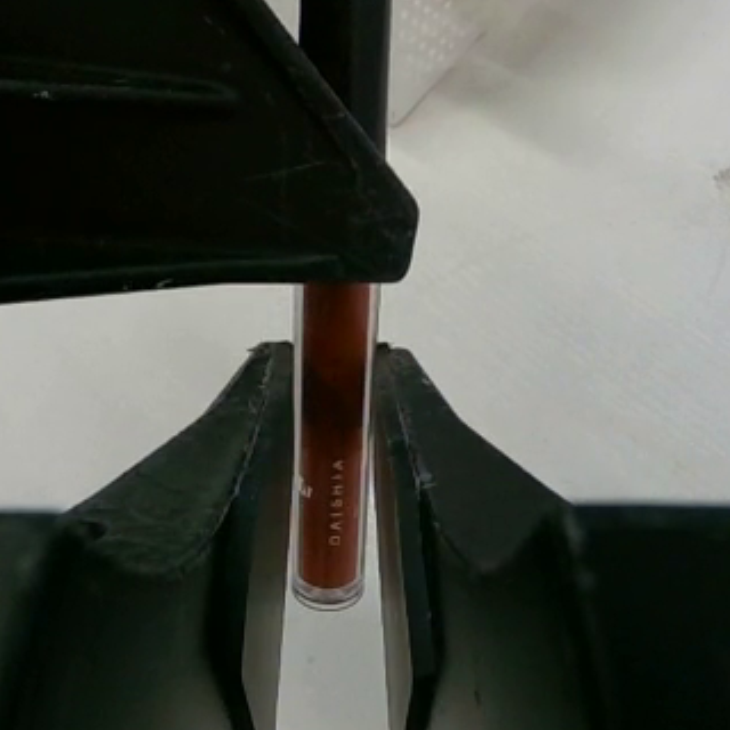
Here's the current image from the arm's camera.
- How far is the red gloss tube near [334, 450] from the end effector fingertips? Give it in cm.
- 1.4 cm
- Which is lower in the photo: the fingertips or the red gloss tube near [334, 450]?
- the red gloss tube near [334, 450]
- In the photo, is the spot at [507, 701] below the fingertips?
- yes
